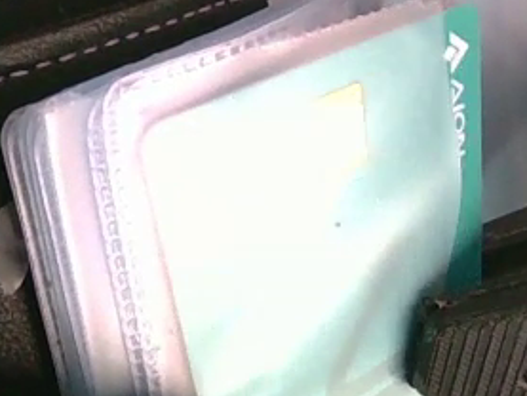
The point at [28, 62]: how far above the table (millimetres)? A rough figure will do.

0 millimeters

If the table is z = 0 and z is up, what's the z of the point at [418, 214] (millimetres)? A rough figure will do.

18 millimeters

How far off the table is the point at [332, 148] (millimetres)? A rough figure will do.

16 millimeters

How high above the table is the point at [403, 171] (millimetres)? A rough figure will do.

18 millimeters

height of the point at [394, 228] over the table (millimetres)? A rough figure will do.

17 millimeters

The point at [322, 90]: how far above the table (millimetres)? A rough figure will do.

16 millimeters

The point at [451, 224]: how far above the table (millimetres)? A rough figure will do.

19 millimeters

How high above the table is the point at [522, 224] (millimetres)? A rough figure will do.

26 millimeters

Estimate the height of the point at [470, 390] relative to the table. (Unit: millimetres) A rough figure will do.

26 millimeters

